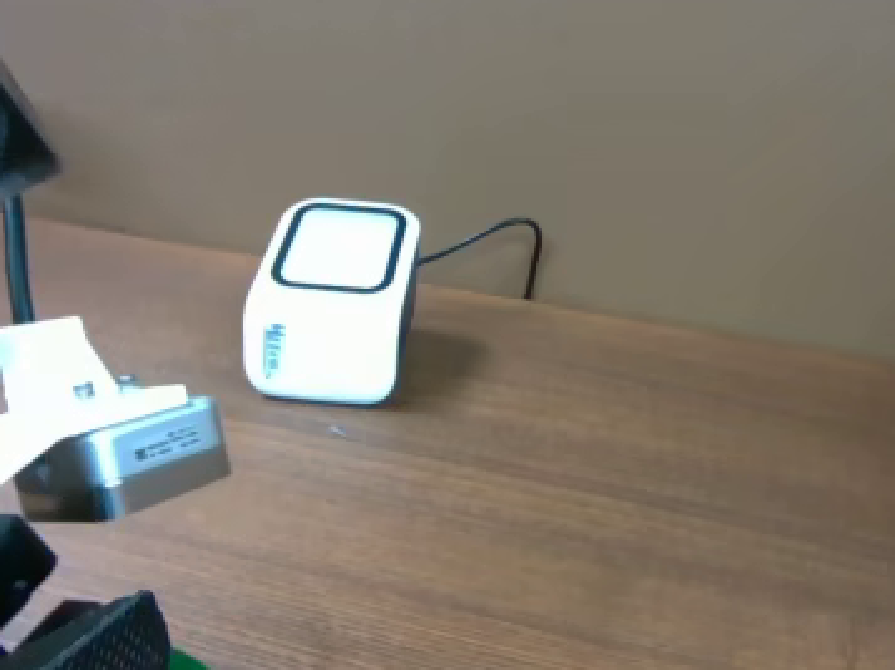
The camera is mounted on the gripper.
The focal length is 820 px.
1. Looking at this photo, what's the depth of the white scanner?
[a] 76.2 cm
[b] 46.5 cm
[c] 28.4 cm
[b] 46.5 cm
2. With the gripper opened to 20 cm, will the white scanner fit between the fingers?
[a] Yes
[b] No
[a] Yes
